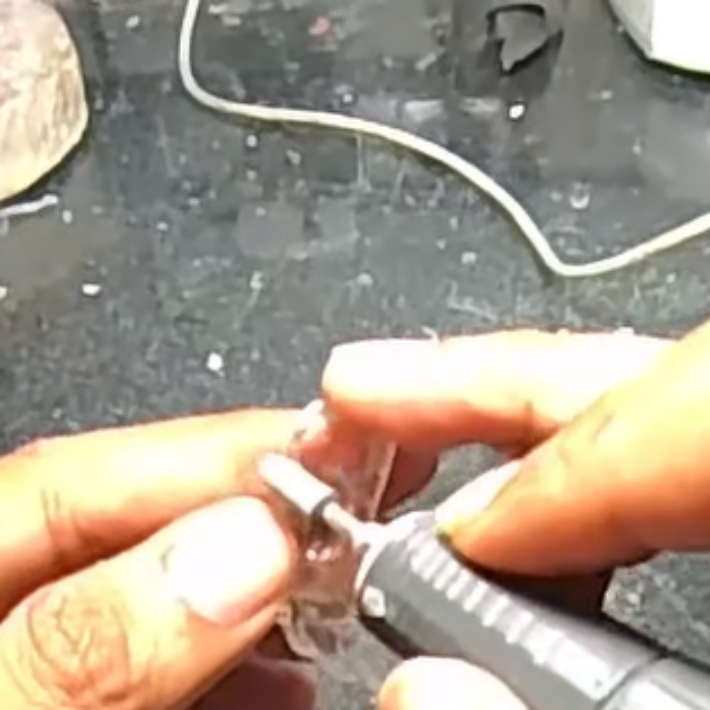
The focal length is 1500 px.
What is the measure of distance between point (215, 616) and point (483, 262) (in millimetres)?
273

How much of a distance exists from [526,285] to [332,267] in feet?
0.190

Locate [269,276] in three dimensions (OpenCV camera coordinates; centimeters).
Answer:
(-2.5, -2.4, 44.6)

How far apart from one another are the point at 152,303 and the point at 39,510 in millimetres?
246

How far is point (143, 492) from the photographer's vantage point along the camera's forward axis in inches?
7.73

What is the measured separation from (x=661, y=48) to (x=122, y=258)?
198 mm

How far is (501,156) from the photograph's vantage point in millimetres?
488

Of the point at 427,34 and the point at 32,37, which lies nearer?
the point at 32,37

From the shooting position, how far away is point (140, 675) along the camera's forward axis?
18.1 centimetres

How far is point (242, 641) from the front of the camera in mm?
188

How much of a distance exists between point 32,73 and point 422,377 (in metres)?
0.318

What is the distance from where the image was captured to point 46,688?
175 millimetres

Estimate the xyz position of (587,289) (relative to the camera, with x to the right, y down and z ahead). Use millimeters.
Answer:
(67, -19, 435)

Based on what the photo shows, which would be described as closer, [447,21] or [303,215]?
[303,215]

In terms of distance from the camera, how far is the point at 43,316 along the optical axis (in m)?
0.440

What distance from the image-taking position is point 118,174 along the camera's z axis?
19.45 inches

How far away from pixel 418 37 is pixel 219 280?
5.92 inches

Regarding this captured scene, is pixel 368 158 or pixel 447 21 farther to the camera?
pixel 447 21

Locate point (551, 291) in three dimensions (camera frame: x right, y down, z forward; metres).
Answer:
(0.057, -0.018, 0.436)

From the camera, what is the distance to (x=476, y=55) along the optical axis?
0.527 m

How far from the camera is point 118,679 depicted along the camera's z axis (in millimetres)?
179
